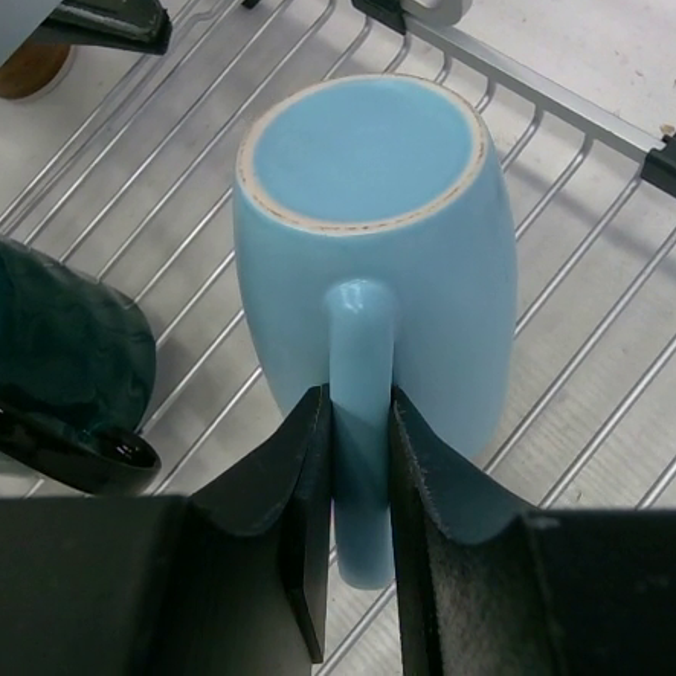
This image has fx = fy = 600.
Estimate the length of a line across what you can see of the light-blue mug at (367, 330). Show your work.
Actual span ~ 6.7 cm
Endpoints: (258, 353), (515, 301)
Span in pixels = sqrt((515 - 258)**2 + (353 - 301)**2) = 262 px
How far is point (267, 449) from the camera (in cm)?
10.0
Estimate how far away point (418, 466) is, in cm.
9.2
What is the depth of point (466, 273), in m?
0.132
